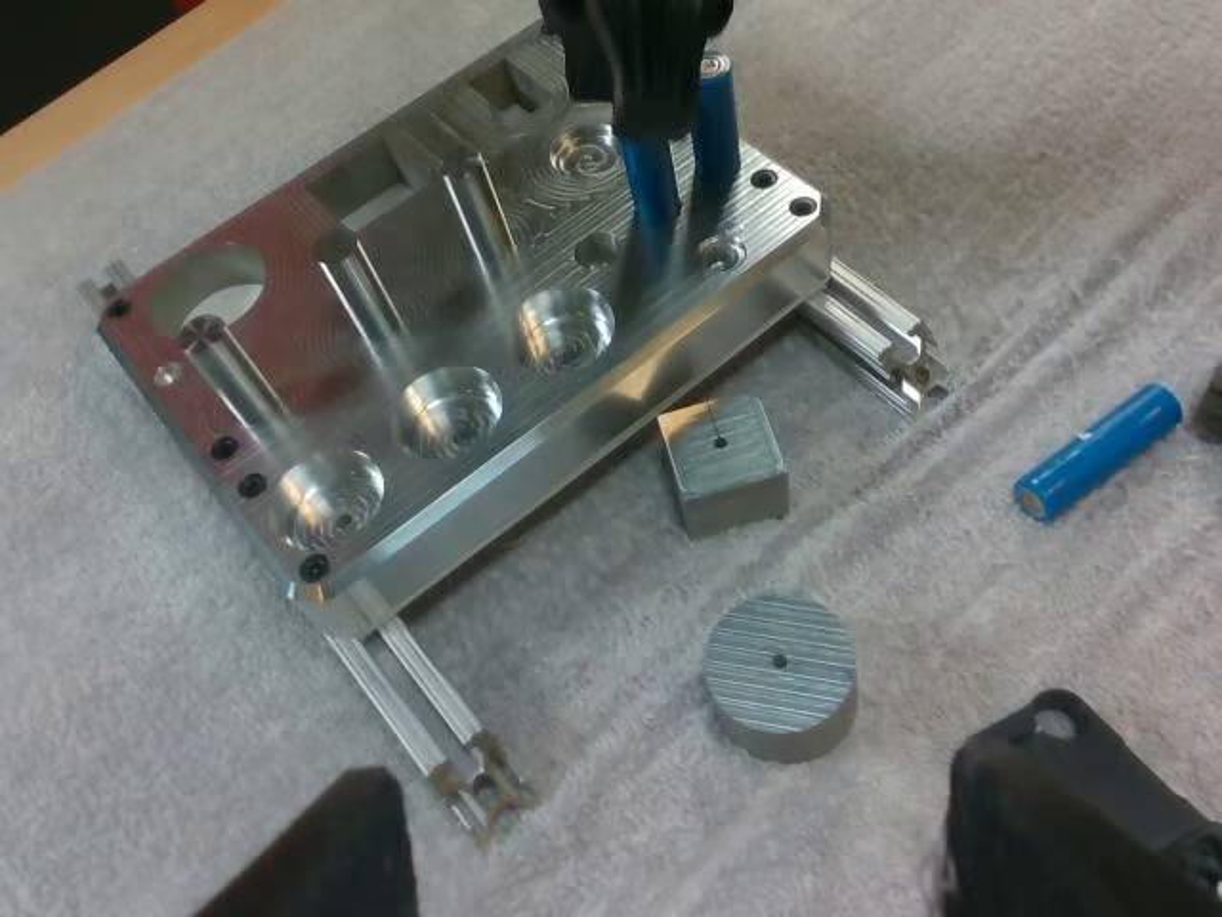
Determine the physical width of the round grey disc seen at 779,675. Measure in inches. That'd be about 1.9 in.
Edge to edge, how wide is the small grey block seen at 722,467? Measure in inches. Looks like 1.6 in.
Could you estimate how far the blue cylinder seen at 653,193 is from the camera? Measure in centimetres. Estimated at 43.8 cm.
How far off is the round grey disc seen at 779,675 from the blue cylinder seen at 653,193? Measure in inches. Approximately 7.3 in.
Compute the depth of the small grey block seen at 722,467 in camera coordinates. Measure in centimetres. Somewhere near 42.1 cm.
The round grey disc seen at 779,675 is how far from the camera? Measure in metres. I'd say 0.377 m.
